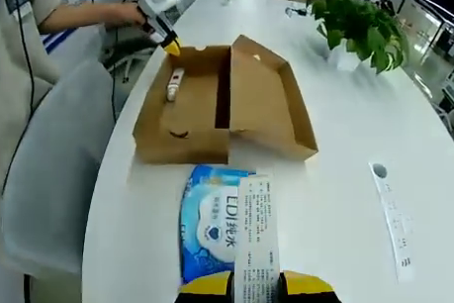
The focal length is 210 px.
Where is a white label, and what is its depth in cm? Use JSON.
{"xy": [257, 268], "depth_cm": 11.5}
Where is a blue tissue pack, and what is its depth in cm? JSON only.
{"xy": [209, 222], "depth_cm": 27.4}
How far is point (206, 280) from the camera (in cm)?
9.7
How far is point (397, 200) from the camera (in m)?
0.385
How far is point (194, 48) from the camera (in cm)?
41.5
